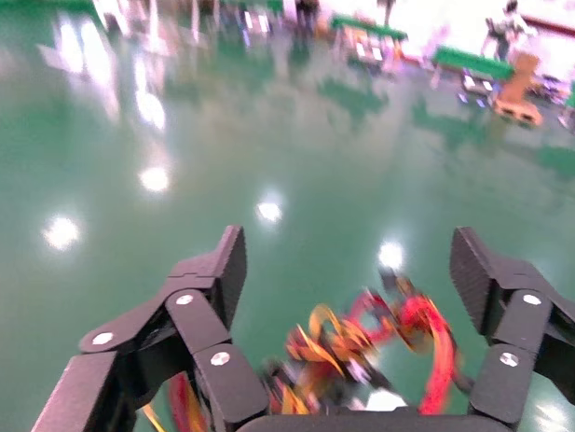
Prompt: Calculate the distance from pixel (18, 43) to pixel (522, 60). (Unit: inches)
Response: Around 227.5 in, point to point.

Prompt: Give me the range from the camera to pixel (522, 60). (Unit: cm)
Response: Roughly 527.7 cm from the viewpoint.

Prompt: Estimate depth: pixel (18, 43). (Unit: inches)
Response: It's about 148.5 in away.

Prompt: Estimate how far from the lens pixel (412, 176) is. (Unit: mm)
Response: About 2910 mm.

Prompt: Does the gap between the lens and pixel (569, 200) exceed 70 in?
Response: yep

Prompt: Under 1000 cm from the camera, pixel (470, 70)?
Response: yep

